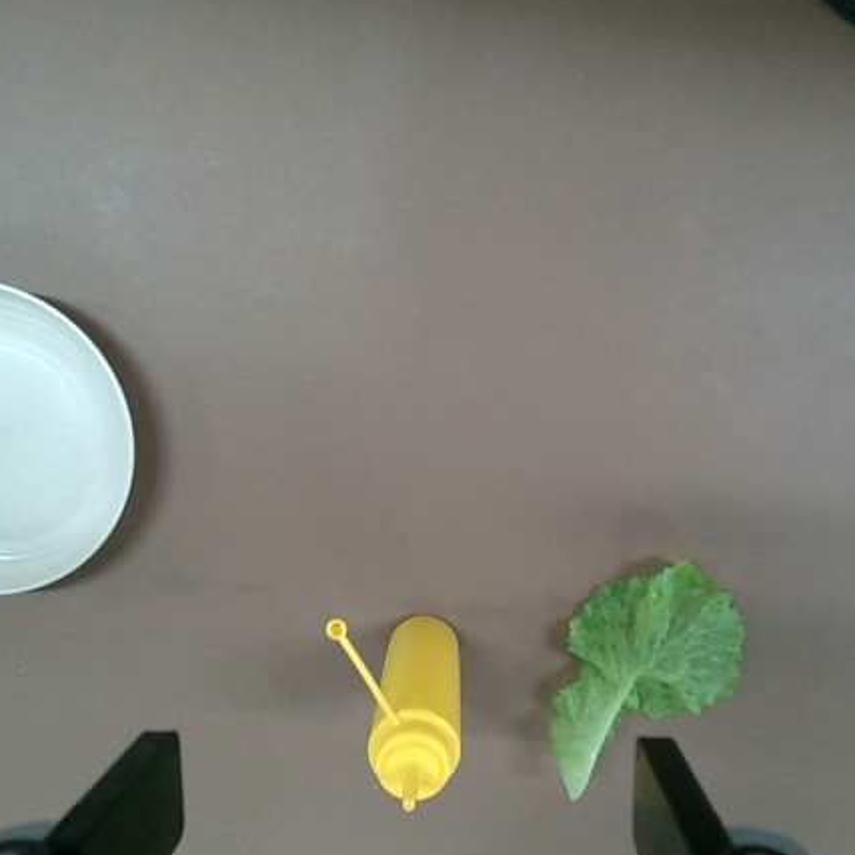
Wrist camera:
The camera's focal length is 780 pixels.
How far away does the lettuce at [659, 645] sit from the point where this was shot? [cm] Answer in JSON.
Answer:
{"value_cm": 50.9}
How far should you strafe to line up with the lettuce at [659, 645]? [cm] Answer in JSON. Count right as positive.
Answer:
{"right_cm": 14.2}
